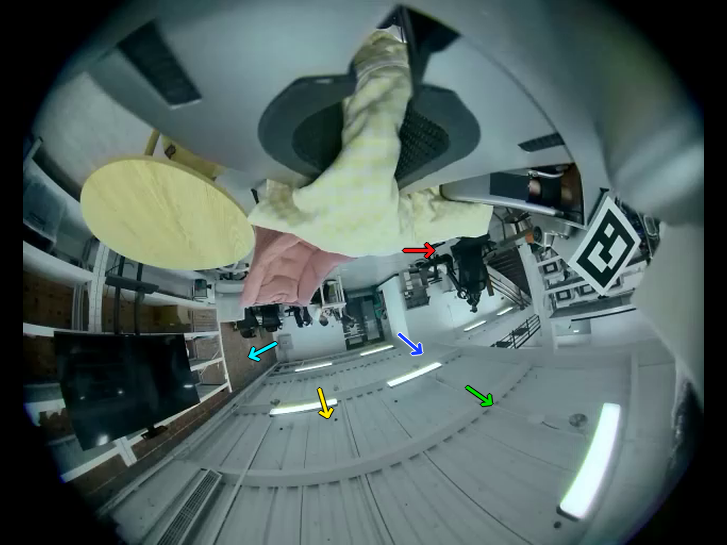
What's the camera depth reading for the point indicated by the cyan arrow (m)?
Approximately 3.8 m
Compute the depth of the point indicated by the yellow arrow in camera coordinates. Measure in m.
Approximately 2.4 m
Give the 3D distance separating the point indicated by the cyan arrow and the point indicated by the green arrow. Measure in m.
Approximately 5.6 m
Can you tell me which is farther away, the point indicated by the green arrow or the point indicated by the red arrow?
The point indicated by the red arrow
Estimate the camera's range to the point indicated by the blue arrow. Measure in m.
Approximately 4.8 m
